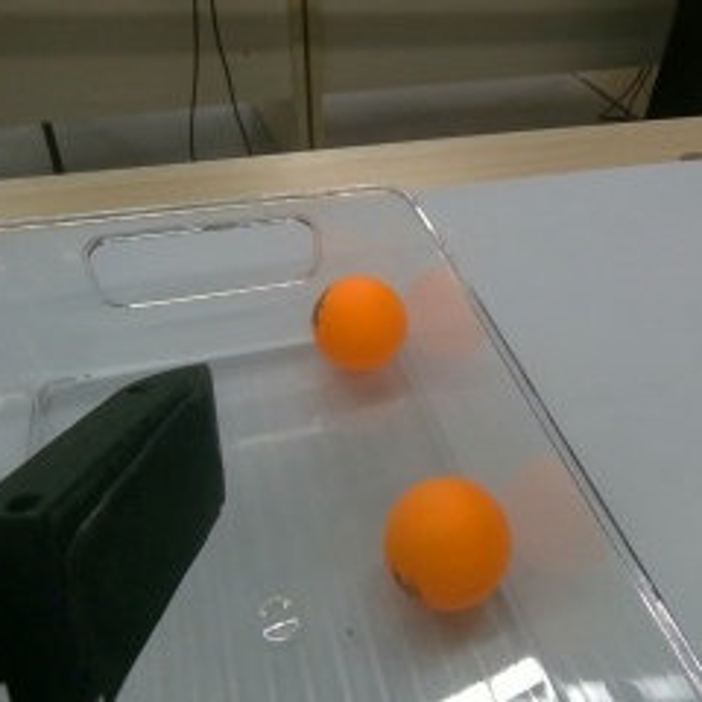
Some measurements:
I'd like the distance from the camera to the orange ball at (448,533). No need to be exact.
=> The depth of the orange ball at (448,533) is 19 centimetres.
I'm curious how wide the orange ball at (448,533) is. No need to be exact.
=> The estimated width of the orange ball at (448,533) is 4 centimetres.
